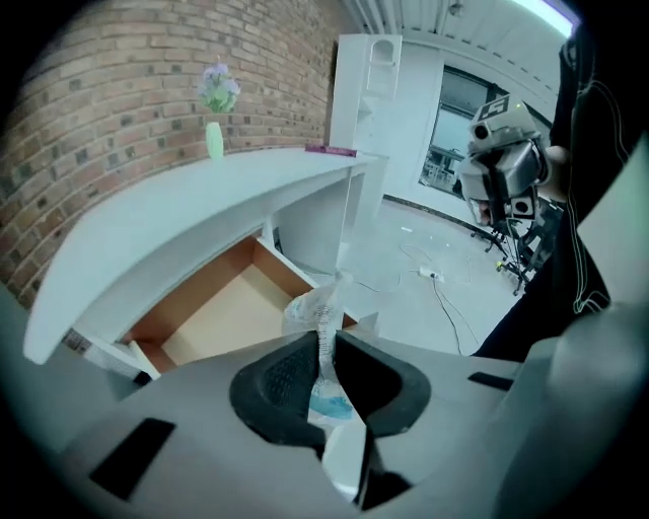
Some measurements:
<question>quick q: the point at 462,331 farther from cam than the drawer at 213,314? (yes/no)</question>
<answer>yes</answer>
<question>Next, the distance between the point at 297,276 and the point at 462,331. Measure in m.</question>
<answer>~1.125 m</answer>
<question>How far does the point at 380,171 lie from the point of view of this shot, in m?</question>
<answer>The point at 380,171 sits about 1.377 m away.</answer>
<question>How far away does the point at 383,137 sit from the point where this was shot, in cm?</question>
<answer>Somewhere near 207.1 cm.</answer>
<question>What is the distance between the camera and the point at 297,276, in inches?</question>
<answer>About 12.6 in.</answer>
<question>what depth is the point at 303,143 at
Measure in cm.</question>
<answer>The depth is 118.1 cm.</answer>
